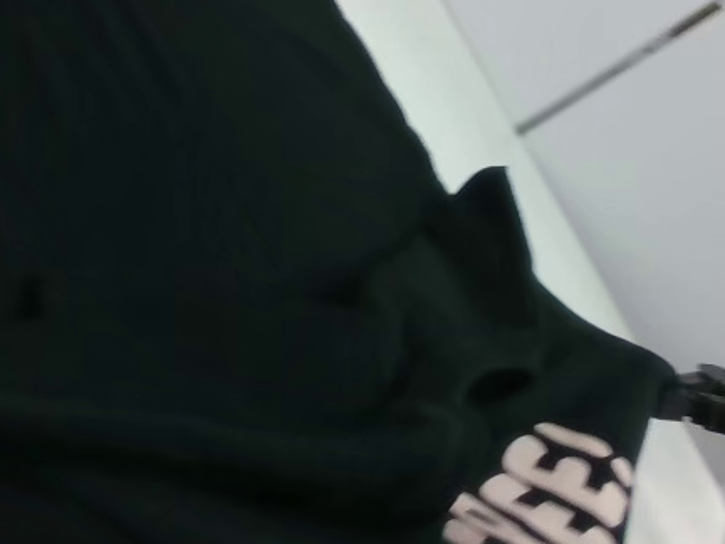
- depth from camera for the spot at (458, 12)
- It's 94.2 cm away.
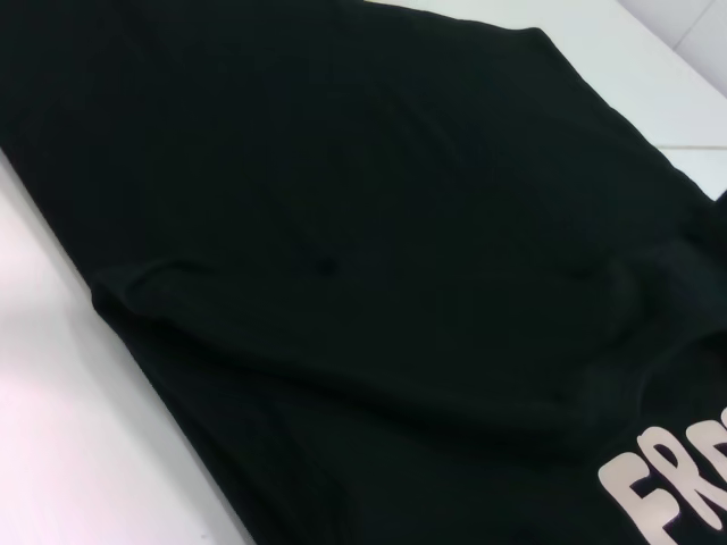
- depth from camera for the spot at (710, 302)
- It's 42.1 cm away.
